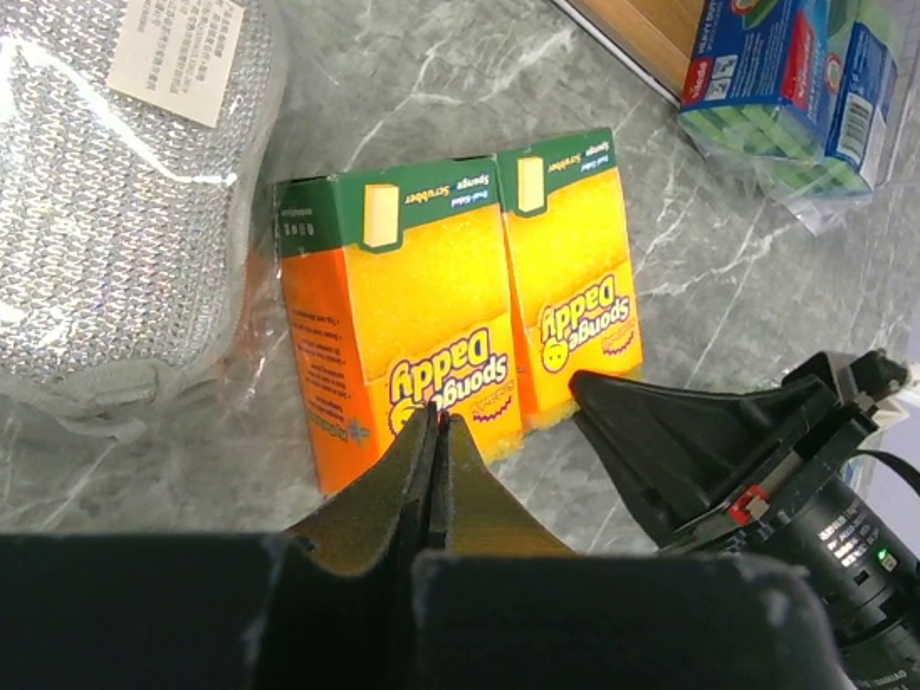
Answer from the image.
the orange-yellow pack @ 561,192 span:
10 cm
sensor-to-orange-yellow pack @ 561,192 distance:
28 cm
